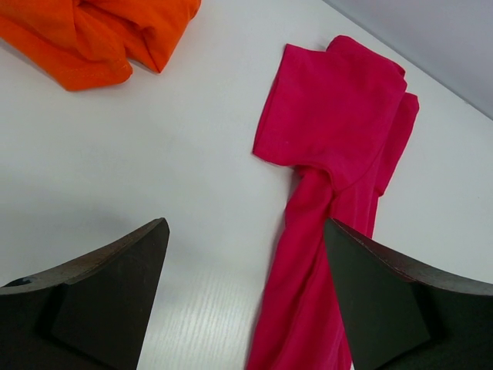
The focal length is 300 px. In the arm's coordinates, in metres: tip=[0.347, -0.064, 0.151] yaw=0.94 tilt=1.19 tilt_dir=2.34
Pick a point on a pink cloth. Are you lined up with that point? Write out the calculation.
Pink cloth: pixel (337, 117)
Going straight down, the gripper lands at: (188, 246)
Error right in the picture ≈ 0.168 m
Error up in the picture ≈ 0.158 m
Picture right, in the arm's axes = (cos(yaw), sin(yaw)) = (cos(0.94), sin(0.94)) = (0.590, 0.808)
Picture up, in the arm's axes = (-sin(yaw), cos(yaw)) = (-0.808, 0.590)
Move = error right * picture right + error up * picture up = 0.168 * (0.590, 0.808) + 0.158 * (-0.808, 0.590) = (-0.029, 0.229) m
Target = tip + move = (0.347, -0.064) + (-0.029, 0.229) = (0.318, 0.165) m
Distance to move = sqrt((-0.029)^2 + 0.229^2) = 0.231 m
Lined up (within 0.02 m)? 0.231 >= 0.02, so no
